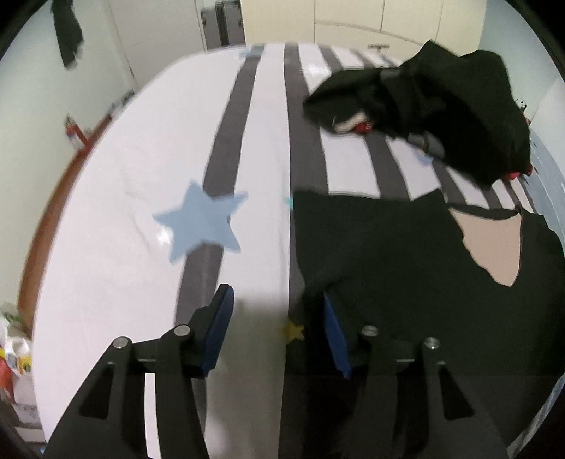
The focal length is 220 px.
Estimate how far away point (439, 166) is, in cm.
22.1
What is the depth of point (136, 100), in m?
0.348
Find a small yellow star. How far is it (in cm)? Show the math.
Pixel: (293, 332)
Edges: (282, 333), (304, 328)
Apparent size = √((304 - 282)² + (333 - 328)²) = 23 px
Physical size ≈ 1.5 cm
Distance = focal length · physical size / apparent size = 220 · 1.5 / 23 = 14.3 cm
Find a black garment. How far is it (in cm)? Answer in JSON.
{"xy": [440, 93], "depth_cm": 17.5}
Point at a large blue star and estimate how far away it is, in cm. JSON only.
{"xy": [201, 220], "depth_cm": 19.0}
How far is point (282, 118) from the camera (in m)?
0.260
